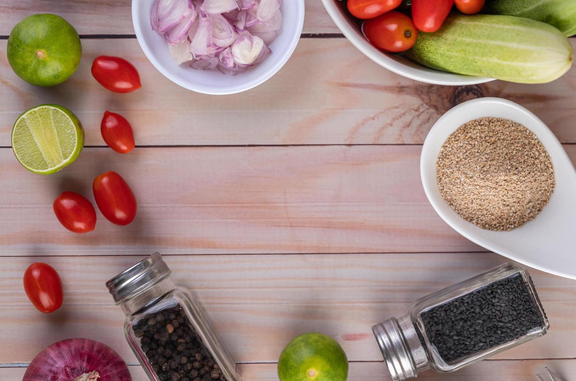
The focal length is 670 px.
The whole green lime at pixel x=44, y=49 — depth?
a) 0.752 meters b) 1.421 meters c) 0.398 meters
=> c)
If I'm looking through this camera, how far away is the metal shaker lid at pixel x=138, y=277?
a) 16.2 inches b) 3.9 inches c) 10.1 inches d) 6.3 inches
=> a)
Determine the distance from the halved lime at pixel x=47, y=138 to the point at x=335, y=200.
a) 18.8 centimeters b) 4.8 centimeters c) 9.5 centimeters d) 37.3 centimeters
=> a)
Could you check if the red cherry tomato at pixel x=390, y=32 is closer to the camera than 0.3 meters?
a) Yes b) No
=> b)
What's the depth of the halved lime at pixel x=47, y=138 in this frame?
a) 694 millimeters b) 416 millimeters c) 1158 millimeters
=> b)
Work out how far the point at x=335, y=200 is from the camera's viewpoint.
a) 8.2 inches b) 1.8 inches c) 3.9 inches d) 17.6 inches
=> d)
